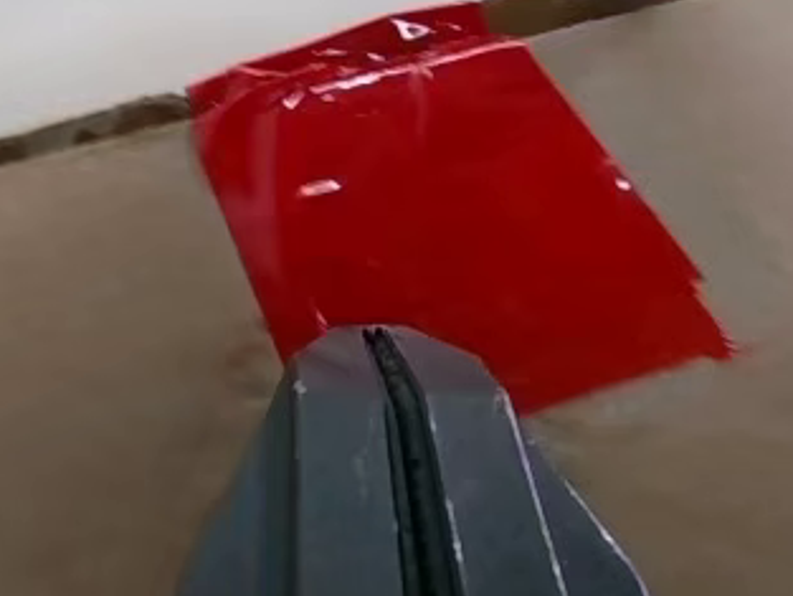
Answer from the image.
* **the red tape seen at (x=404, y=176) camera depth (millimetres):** 122
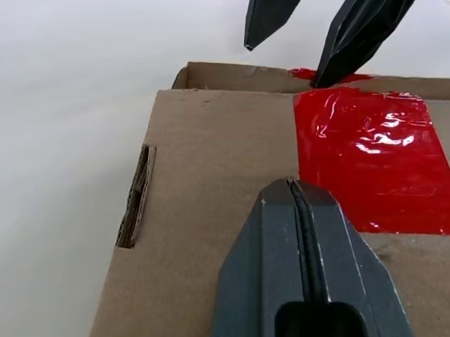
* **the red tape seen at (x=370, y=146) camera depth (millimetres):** 116
